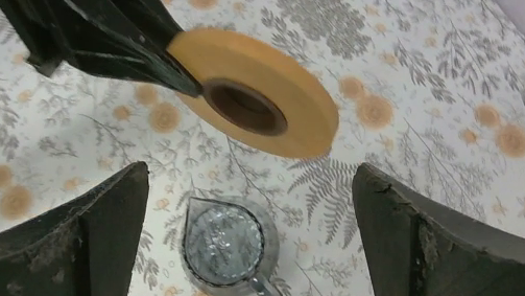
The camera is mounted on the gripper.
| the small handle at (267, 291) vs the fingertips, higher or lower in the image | lower |
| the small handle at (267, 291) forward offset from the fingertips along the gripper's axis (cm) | 3.8 |
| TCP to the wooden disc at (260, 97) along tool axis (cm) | 8.4 |
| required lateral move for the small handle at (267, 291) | right |
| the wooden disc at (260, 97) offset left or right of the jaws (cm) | right: 0.6 |
